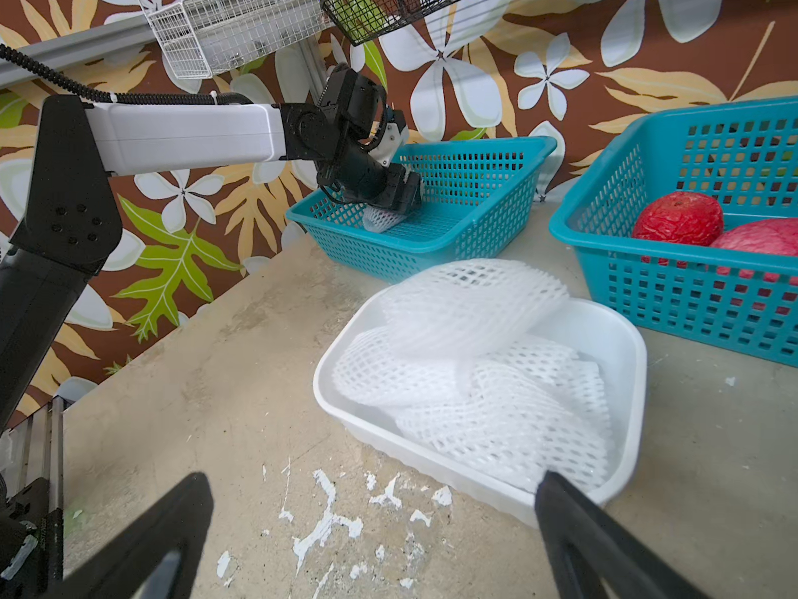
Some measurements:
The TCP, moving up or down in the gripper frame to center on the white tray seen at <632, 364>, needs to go 5.1 cm down.
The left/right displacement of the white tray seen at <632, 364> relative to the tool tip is 17.5 cm to the right.
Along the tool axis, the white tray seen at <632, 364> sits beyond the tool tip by 12.5 cm.
